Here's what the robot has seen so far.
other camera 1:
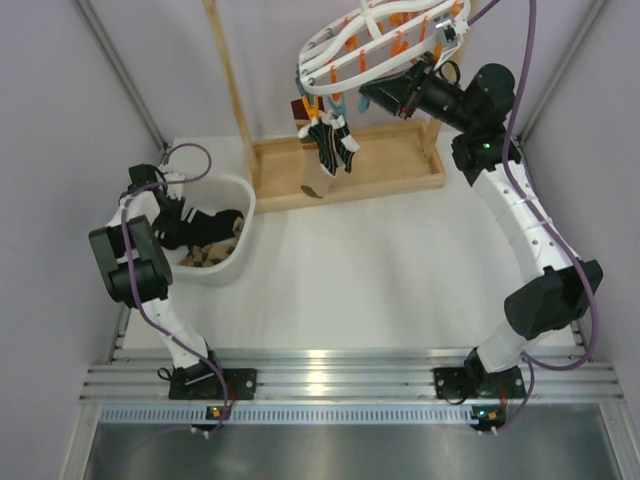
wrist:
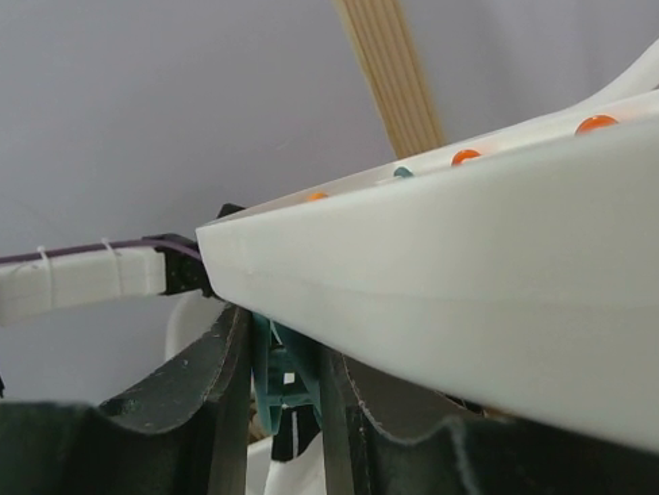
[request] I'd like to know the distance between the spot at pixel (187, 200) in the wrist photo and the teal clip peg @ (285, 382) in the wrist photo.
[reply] 27.9 inches
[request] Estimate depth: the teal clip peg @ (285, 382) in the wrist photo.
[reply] 5.5 inches
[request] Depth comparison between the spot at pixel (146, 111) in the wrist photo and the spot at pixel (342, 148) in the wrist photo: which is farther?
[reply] the spot at pixel (342, 148) in the wrist photo
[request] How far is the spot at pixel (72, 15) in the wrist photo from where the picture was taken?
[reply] 25.3 inches
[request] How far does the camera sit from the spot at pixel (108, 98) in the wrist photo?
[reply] 27.6 inches
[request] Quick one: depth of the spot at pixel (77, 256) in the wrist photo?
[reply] 20.7 inches
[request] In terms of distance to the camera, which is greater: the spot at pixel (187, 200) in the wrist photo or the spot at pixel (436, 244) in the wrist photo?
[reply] the spot at pixel (187, 200) in the wrist photo
